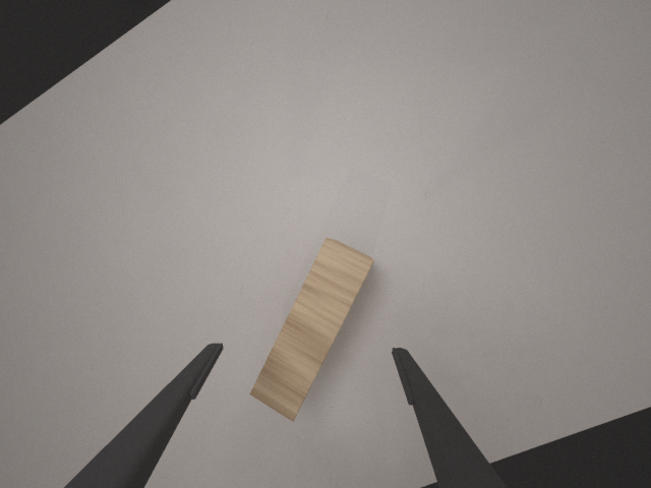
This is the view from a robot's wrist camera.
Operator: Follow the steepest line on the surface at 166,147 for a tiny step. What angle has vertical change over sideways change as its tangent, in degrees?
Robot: Approx. 0°
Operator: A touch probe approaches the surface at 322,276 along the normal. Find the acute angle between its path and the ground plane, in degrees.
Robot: Approx. 90°
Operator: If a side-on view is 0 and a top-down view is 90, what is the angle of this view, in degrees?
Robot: Approx. 81°
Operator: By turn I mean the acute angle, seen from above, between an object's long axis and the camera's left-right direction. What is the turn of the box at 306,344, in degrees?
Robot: Approx. 64°
